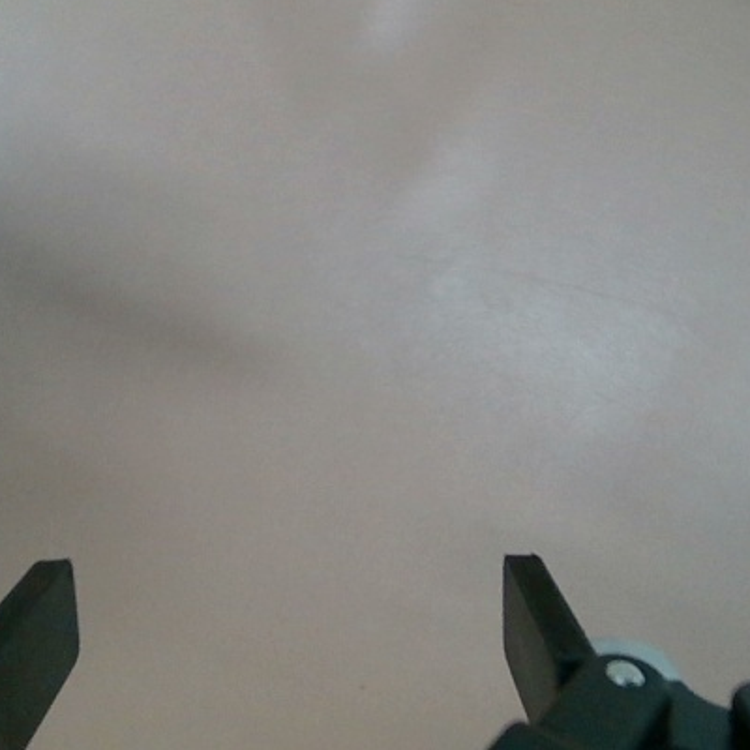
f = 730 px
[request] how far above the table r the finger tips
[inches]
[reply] 11.2 inches
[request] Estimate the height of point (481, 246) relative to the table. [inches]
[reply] 0.0 inches
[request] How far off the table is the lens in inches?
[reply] 17.4 inches
